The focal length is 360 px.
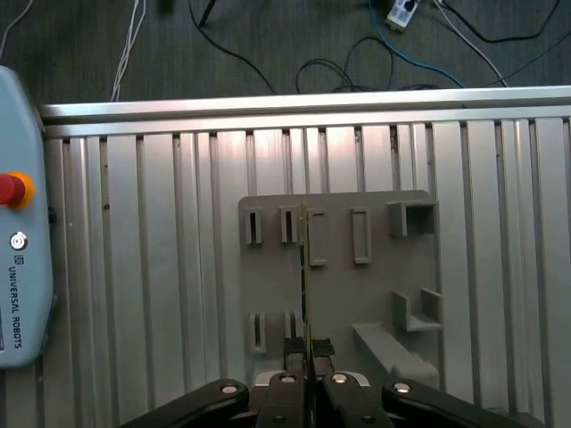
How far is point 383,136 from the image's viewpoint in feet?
1.280

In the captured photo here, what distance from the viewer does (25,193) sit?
0.336m

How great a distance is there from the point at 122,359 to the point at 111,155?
0.221 meters

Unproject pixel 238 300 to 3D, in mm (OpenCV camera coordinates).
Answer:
(-49, 88, 382)

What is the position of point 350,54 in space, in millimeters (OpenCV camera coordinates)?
(236, -588, 1256)

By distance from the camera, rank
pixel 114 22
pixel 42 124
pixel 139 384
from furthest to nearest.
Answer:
1. pixel 114 22
2. pixel 139 384
3. pixel 42 124

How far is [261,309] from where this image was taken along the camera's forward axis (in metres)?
0.377

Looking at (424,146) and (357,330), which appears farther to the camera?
(424,146)

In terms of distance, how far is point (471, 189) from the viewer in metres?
0.391

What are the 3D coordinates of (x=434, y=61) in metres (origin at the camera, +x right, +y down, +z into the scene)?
(0.545, -0.575, 1.272)

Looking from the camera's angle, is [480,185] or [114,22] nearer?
[480,185]

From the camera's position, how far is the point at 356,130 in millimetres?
397

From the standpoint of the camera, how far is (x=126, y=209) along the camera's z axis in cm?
38.2

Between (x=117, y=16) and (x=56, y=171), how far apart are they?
115.4cm

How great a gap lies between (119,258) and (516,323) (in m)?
0.441

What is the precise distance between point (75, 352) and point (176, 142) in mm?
253

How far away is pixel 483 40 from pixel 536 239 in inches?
47.93

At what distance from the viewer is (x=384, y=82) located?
1.261 m

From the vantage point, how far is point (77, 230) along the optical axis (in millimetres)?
380

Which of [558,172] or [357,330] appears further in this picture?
[558,172]

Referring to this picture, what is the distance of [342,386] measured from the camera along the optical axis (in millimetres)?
107

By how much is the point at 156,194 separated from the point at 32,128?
0.130 meters

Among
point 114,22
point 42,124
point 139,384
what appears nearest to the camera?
point 42,124
